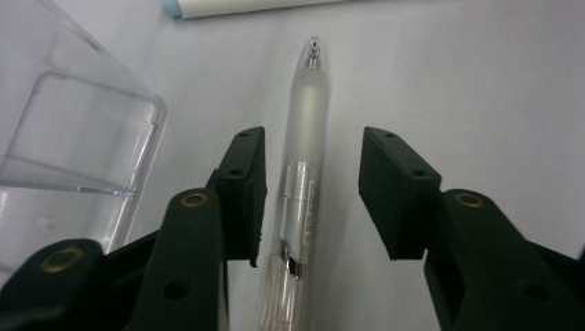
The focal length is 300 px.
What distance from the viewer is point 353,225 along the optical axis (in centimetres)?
12.2

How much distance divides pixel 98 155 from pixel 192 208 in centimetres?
8.4

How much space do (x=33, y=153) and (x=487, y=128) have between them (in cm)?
19.4

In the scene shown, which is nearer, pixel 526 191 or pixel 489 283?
pixel 489 283

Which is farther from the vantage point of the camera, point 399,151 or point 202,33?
point 202,33

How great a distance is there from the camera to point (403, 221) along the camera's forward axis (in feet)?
0.25

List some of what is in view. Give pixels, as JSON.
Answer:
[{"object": "clear pen", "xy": [304, 181]}, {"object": "white pen", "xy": [254, 7]}]

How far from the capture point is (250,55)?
132 millimetres

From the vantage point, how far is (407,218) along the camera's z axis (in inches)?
3.01

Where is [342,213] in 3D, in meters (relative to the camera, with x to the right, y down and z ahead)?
(0.020, 0.019, 0.123)

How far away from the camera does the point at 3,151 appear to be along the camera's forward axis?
12.8cm

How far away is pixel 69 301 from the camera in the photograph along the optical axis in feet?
0.16

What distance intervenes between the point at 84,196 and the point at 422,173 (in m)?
0.13

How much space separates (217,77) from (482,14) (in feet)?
0.40

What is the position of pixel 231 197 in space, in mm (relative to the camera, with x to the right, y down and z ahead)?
(-15, 8, 75)

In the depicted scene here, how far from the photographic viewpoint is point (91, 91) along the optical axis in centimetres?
13.1

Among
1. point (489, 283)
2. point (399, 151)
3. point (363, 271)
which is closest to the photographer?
point (489, 283)

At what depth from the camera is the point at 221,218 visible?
7.2cm
